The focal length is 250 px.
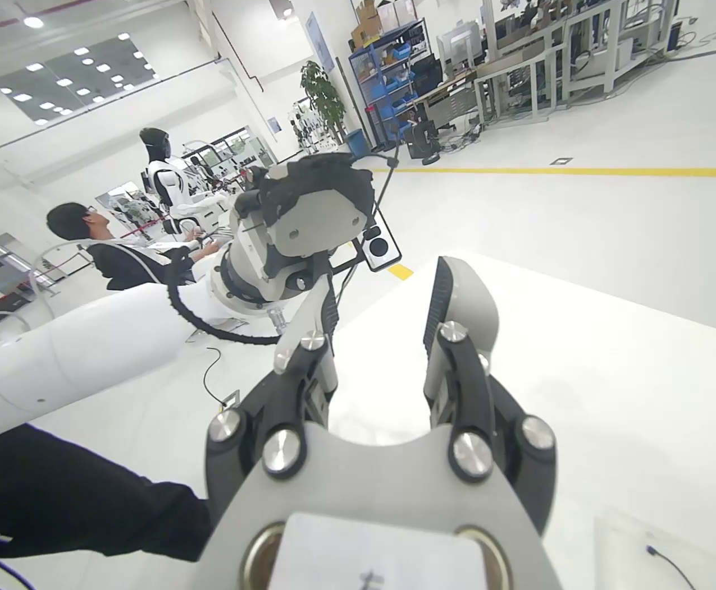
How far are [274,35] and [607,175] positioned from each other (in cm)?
593.1

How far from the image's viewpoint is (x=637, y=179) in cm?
132.7

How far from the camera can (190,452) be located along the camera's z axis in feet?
4.784

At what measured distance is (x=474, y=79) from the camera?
2.965m

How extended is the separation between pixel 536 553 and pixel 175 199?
9.363 feet

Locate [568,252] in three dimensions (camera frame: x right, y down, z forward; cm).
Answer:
(111.6, -22.7, 121.6)

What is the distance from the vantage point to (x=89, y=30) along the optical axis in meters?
3.875

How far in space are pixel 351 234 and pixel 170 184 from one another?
8.818 feet

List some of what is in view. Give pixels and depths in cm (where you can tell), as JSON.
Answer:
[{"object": "potted plant", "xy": [320, 91], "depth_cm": 430.3}, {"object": "short dark cable", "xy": [652, 551]}]

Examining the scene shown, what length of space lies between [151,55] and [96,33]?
685 millimetres

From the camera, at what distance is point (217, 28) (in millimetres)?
4303

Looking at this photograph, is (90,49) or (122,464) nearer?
(122,464)

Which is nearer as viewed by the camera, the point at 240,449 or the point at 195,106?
the point at 240,449

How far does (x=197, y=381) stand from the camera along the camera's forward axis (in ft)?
6.170

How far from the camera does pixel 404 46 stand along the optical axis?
368.5cm

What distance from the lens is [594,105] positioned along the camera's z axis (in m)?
2.242

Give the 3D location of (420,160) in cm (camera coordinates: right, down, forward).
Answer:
(90.3, -192.1, 333.9)

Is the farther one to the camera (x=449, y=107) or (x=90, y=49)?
(x=90, y=49)
